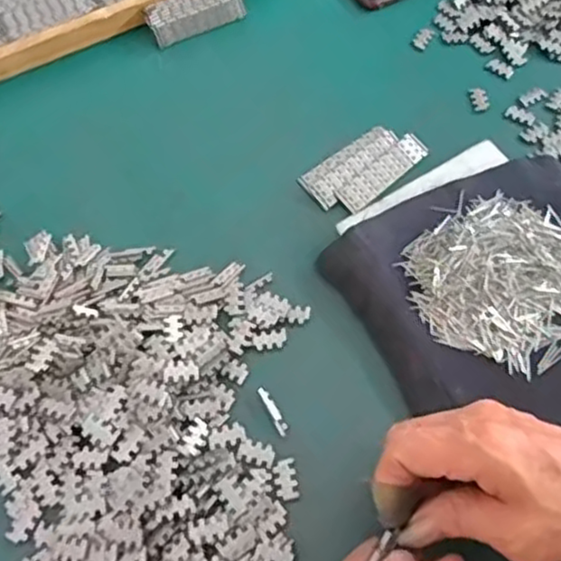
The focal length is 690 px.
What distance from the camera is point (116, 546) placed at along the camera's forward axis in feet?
1.354

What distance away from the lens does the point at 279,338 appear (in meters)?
0.459

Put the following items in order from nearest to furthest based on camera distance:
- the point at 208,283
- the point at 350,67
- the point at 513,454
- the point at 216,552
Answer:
the point at 513,454 < the point at 216,552 < the point at 208,283 < the point at 350,67

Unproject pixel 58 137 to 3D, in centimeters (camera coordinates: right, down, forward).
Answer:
(-17.6, -11.6, 55.0)

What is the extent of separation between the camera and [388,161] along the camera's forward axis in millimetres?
500

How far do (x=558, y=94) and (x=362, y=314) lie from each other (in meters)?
0.241

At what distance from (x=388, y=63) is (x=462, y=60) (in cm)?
6.2

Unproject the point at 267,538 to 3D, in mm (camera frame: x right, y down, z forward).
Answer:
(-5, 139, 412)

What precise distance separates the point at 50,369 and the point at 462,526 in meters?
0.259

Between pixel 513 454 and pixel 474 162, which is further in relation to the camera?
pixel 474 162

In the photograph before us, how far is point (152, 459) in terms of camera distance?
43.1 cm

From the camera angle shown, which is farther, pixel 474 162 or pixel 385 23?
pixel 385 23

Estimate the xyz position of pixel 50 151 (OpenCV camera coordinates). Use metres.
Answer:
(-0.180, -0.104, 0.546)

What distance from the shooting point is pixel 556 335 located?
43.3cm

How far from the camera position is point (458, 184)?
0.472 meters

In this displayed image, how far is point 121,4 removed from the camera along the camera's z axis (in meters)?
0.562

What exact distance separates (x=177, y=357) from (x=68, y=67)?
0.923 ft

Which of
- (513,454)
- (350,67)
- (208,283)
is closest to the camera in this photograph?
(513,454)

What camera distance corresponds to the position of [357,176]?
49.7 centimetres

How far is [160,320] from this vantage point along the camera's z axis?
1.532ft

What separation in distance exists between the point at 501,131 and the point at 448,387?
207 mm

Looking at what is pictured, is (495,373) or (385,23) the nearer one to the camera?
(495,373)

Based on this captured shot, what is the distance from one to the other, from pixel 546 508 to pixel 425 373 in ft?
0.395
